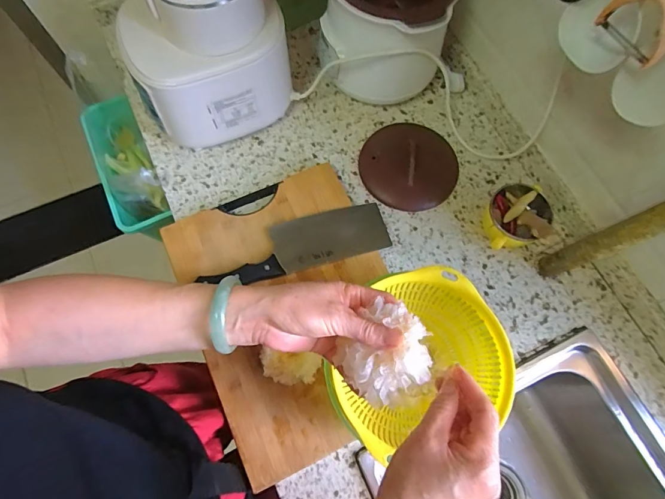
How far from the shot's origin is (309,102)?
27.81 inches

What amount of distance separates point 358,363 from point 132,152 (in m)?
0.691

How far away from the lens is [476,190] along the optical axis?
2.158 feet

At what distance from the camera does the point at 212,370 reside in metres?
0.520

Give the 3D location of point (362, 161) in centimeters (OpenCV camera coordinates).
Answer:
(5.2, -15.3, 66.2)

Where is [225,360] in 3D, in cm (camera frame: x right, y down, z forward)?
(-14.6, 15.2, 52.3)

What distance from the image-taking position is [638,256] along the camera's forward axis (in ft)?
1.767

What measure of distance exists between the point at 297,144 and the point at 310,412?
0.436 metres

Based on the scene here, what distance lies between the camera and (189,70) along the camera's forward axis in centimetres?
52.0

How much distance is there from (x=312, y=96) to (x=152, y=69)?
0.283m

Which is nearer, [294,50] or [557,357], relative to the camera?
[557,357]

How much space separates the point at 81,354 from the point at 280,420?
10.85 inches

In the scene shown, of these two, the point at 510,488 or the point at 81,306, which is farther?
the point at 510,488

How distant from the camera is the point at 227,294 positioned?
0.319 meters

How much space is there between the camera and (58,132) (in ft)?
6.315

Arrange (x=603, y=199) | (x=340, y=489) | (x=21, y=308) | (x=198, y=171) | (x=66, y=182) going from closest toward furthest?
(x=21, y=308) → (x=340, y=489) → (x=603, y=199) → (x=198, y=171) → (x=66, y=182)

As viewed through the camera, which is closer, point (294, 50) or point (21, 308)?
point (21, 308)

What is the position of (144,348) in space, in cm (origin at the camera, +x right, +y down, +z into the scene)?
(-15.9, 8.4, 32.5)

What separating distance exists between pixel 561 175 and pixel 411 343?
0.467 metres

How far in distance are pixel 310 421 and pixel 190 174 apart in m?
0.438

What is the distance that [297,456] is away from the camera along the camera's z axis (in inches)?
19.69

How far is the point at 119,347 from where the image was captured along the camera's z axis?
32.2cm

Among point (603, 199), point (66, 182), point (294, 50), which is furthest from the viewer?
point (66, 182)
